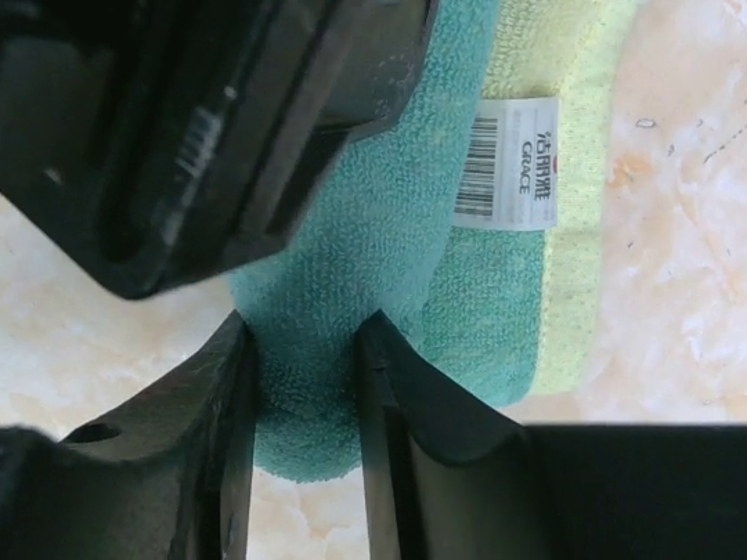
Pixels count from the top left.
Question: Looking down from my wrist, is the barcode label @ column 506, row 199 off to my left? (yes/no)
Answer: no

